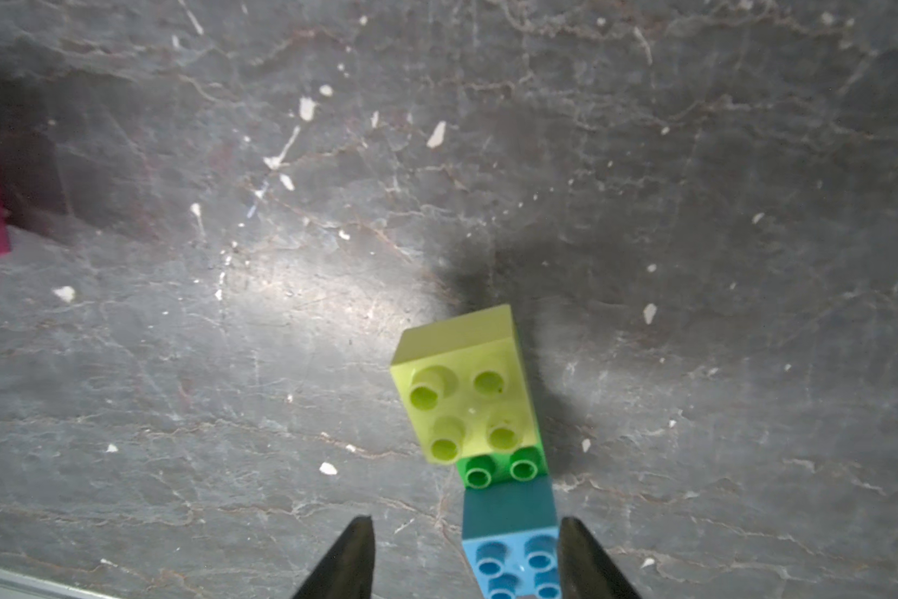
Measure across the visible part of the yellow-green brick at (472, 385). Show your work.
Real span ~ 3.1 cm
Edge pixels: (403, 401), (524, 374)
Span in the image = sqrt((524 - 403)**2 + (401 - 374)**2) = 124 px
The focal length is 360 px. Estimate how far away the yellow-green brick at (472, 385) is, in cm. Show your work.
Distance from the camera = focal length * real span / span in the image = 360 * 3.1 / 124 = 9.0 cm
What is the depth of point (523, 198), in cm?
10.9
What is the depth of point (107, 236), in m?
0.121
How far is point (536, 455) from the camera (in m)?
0.123
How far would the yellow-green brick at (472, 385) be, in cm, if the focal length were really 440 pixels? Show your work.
Distance from the camera = focal length * real span / span in the image = 440 * 3.1 / 124 = 11.0 cm
